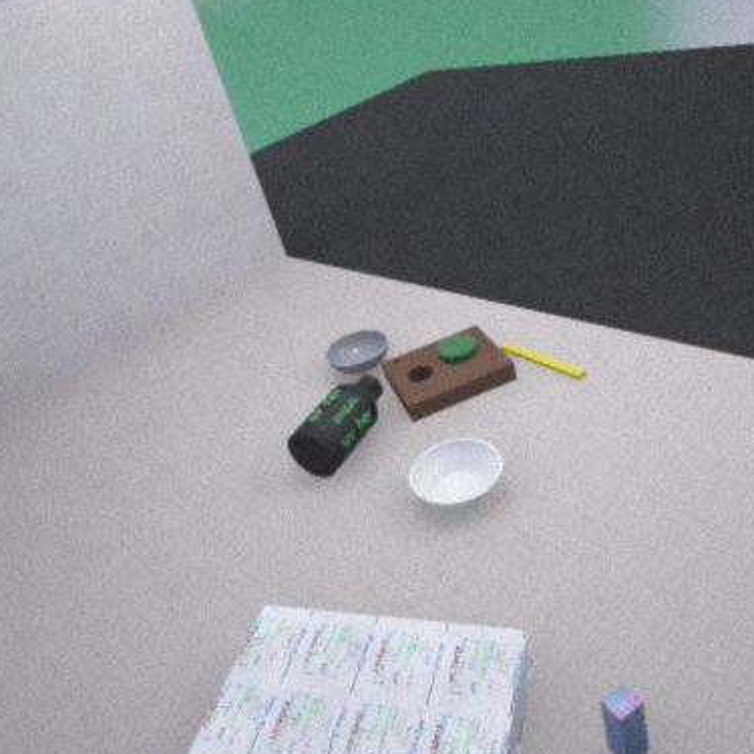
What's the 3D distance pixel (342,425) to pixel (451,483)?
about 12.5 cm
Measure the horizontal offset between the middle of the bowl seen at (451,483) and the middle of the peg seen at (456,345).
about 20.0 cm
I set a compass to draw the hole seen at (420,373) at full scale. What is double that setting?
about 3.1 cm
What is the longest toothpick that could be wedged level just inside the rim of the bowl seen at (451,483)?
about 8.1 cm
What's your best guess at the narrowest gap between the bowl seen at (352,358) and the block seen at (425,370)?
about 1.2 cm
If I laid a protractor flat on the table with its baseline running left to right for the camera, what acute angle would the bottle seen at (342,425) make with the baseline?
about 59 deg
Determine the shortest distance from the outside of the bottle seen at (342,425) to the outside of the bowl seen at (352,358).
about 5.0 cm
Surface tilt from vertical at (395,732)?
about 90 deg
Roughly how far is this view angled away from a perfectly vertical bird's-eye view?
about 58 deg
